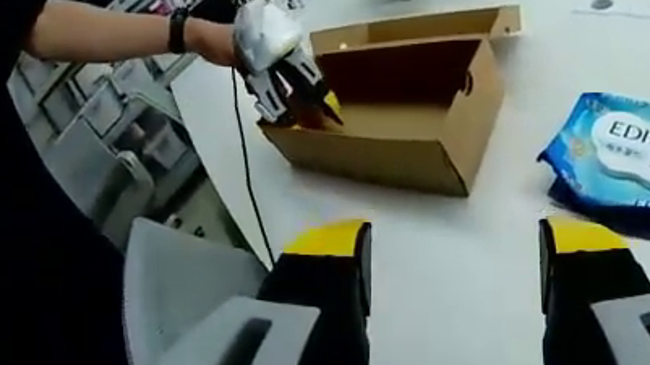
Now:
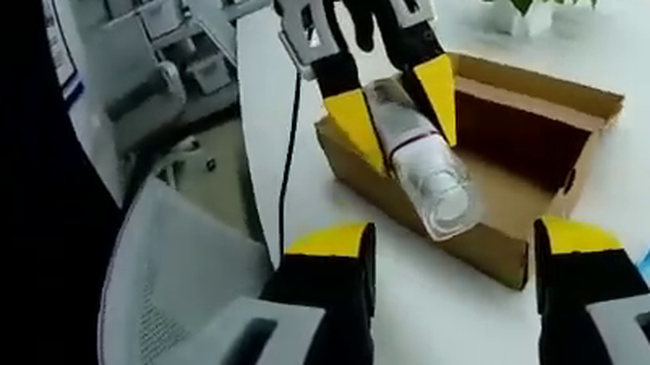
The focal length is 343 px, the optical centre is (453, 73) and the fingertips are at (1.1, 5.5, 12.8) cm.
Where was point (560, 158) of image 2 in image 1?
[459, 71]
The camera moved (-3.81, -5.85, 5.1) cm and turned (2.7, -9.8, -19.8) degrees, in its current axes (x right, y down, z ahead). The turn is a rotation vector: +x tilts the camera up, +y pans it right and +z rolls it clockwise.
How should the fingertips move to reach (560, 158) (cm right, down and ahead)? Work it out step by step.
Match in image 1: (459, 71)
Lens distortion: too large to triangulate
Depth by eye ≈ 37.0 cm
Right of the camera ≈ 12.1 cm
Down from the camera ≈ 9.6 cm
From the fingertips = (right, down, depth) - fingertips = (12.1, 9.6, 37.0) - (1.1, 5.5, 12.8) = (11.0, 4.1, 24.2) cm
If I closed now, would that point be between the fingertips? no
